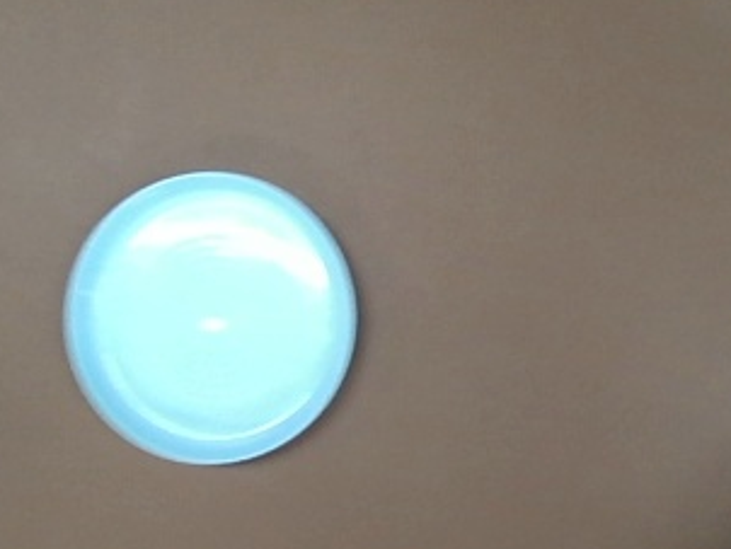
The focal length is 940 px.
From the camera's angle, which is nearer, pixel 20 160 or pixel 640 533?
pixel 640 533

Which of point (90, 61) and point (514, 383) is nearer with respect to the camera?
point (514, 383)

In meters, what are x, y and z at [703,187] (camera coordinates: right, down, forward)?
(0.211, -0.053, 0.593)

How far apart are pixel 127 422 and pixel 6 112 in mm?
221

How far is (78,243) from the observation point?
24.76 inches

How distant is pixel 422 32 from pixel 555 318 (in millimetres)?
199

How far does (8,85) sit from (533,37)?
1.126ft

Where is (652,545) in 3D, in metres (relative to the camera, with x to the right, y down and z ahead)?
(0.183, 0.172, 0.578)

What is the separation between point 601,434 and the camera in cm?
58.6

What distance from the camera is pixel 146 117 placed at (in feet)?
2.069

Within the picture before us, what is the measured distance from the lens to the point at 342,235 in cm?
61.2

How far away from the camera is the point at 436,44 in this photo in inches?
24.27

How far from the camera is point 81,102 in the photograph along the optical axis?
2.086 ft

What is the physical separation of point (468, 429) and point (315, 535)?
0.122m

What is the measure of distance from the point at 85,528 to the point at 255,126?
288 mm

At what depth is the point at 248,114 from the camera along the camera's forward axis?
0.624 metres

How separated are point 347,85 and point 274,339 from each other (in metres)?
0.169

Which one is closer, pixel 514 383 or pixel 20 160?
pixel 514 383

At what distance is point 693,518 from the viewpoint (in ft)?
1.892

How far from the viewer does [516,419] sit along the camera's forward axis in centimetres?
59.2

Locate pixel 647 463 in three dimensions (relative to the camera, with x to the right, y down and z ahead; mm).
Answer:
(179, 120, 582)
